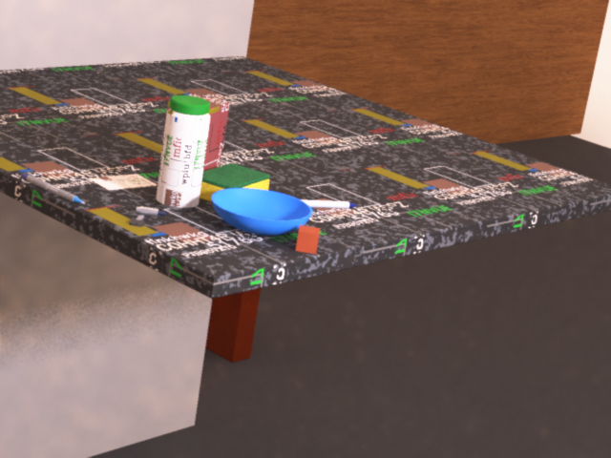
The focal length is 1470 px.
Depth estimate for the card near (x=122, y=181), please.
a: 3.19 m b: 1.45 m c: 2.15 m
c
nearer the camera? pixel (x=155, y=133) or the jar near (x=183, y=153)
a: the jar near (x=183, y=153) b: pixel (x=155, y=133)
a
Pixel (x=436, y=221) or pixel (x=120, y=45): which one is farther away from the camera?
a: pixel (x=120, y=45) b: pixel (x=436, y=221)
a
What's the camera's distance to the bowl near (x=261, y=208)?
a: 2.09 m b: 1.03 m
a
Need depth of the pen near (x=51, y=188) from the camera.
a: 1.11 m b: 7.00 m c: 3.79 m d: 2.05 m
d
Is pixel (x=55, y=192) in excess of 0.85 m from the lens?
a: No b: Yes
b
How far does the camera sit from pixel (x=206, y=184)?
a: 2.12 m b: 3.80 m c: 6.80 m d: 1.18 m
a
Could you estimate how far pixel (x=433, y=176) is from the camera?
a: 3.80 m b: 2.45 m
b
